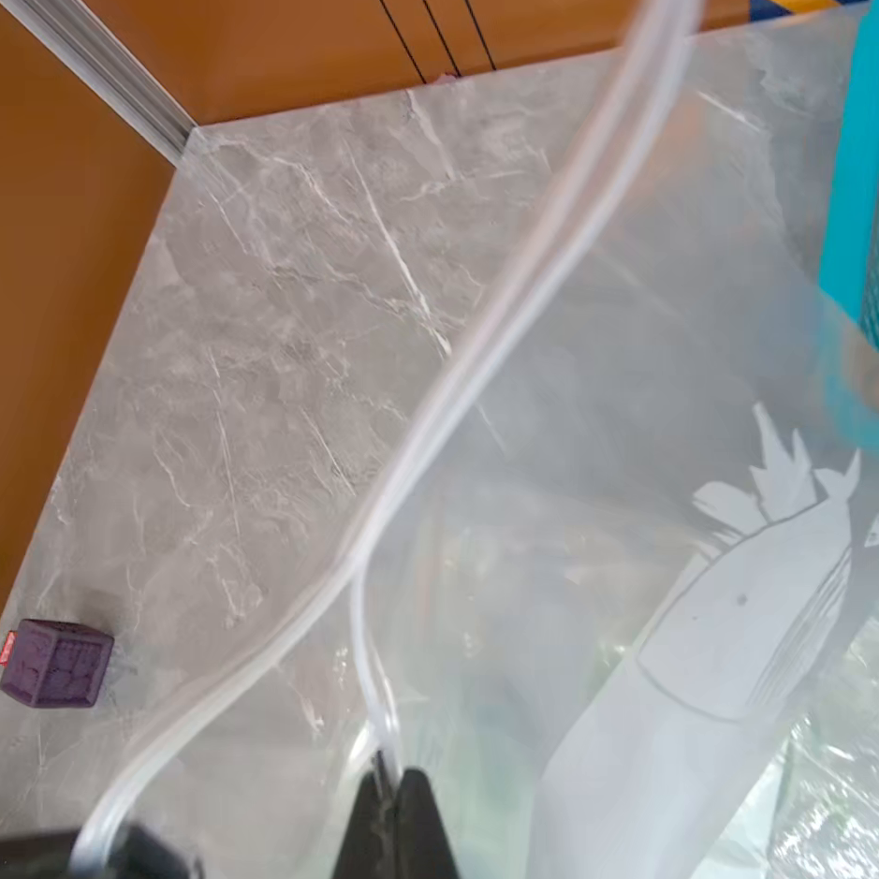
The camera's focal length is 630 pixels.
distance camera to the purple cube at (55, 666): 50.2 centimetres
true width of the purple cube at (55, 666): 7.7 centimetres
